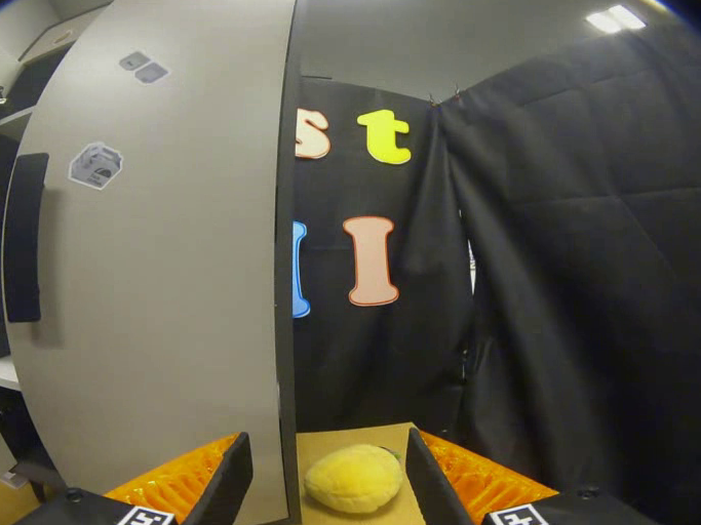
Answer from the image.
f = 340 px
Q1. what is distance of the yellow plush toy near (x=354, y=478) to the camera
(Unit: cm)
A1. Maybe 44.7 centimeters.

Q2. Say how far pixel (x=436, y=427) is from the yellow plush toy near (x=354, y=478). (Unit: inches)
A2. Around 24.3 inches.

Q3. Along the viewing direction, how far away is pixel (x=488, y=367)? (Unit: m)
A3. The depth is 0.891 meters.

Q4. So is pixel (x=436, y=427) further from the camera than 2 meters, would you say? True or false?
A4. false

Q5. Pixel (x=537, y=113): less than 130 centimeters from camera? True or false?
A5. true

